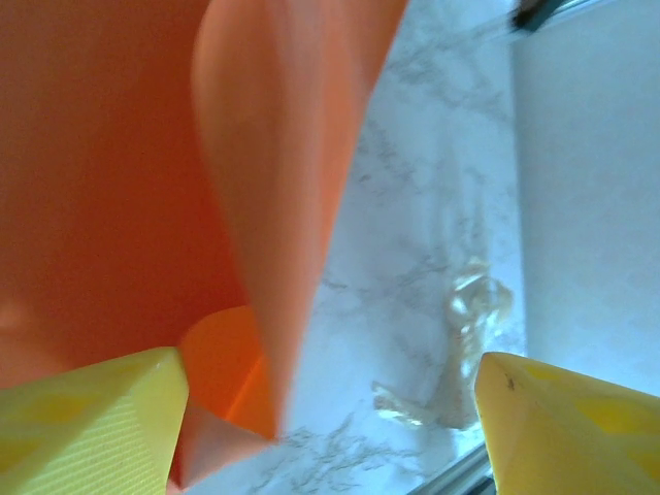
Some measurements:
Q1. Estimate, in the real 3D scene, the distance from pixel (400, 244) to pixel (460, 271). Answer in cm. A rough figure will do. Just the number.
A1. 14

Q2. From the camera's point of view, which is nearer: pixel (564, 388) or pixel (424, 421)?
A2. pixel (564, 388)

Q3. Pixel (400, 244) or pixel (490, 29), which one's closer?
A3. pixel (400, 244)

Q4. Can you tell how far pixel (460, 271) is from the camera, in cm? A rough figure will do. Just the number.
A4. 51

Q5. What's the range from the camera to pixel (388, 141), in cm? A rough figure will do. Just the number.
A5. 42

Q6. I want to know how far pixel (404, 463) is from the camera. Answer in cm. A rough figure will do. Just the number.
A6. 40

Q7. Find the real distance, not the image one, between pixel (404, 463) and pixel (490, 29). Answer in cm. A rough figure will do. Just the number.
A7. 64

